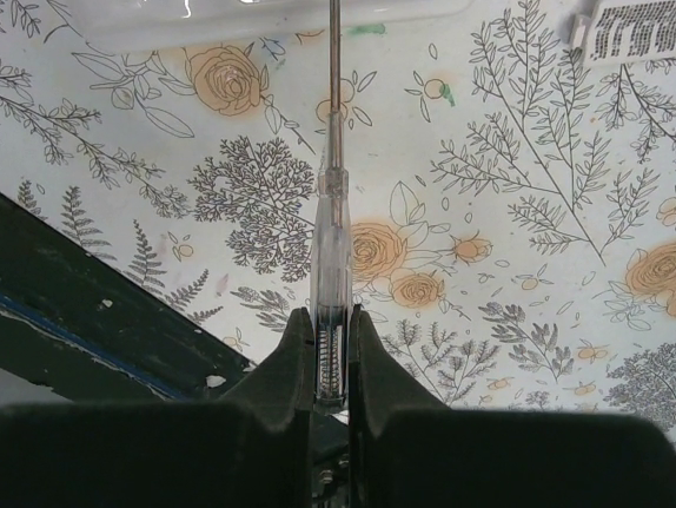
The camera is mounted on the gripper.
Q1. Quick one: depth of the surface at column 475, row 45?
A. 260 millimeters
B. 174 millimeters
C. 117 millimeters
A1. B

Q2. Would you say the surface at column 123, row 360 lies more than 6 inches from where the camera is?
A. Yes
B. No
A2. A

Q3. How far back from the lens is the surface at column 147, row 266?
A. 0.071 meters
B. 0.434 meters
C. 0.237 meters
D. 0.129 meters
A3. C

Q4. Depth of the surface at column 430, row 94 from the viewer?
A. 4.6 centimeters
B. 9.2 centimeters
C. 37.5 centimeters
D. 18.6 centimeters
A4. D

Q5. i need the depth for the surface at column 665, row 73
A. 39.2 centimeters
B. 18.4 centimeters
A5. B

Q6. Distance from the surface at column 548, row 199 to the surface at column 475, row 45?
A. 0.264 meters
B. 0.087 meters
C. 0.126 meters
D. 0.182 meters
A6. B

